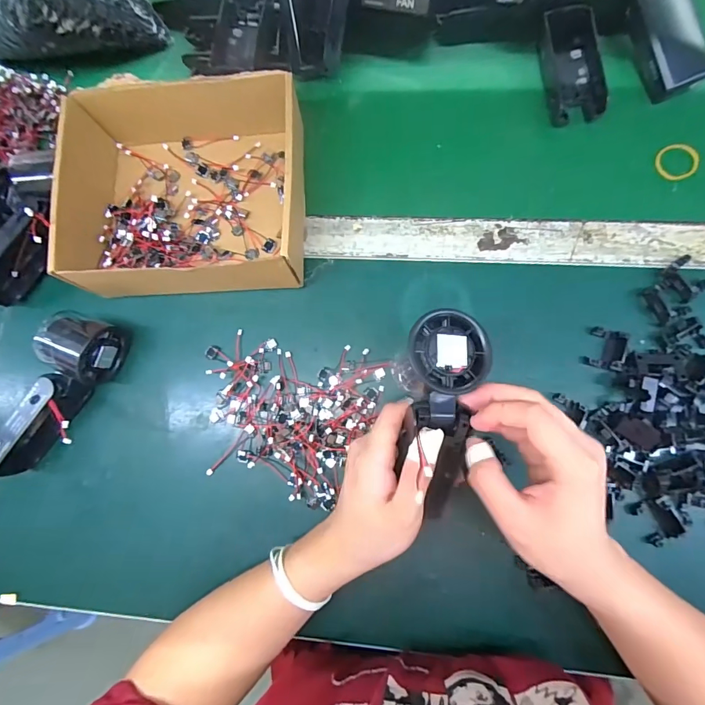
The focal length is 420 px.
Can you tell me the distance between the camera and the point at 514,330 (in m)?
0.392

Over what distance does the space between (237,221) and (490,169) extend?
0.851 ft

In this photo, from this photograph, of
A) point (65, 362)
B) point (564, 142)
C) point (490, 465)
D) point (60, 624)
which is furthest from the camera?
point (60, 624)

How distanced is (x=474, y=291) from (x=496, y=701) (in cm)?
31.6

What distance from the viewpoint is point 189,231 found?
0.413 metres

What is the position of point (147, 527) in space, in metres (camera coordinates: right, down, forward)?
(-0.200, 0.171, 0.400)

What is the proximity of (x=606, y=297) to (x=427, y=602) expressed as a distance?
319 mm

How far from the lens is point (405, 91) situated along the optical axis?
0.433m

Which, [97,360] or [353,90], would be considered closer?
[97,360]

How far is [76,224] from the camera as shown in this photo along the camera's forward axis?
0.376m

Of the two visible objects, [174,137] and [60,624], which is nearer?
[174,137]

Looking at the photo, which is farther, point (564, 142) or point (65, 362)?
point (564, 142)

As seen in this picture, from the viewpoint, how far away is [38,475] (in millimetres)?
402

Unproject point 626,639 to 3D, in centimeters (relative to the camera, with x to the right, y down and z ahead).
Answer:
(18.5, 19.4, 28.3)

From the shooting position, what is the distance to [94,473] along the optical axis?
406 millimetres

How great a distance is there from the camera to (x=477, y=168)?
1.403ft

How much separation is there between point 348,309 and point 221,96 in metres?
0.226

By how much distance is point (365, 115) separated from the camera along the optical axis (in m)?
0.432

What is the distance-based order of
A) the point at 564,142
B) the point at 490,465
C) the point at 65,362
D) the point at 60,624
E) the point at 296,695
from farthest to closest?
the point at 60,624 → the point at 564,142 → the point at 65,362 → the point at 296,695 → the point at 490,465

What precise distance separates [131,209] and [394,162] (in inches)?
10.63

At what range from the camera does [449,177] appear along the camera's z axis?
17.01 inches

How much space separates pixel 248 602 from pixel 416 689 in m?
0.140

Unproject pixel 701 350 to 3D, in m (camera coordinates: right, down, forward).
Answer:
(0.300, -0.002, 0.364)
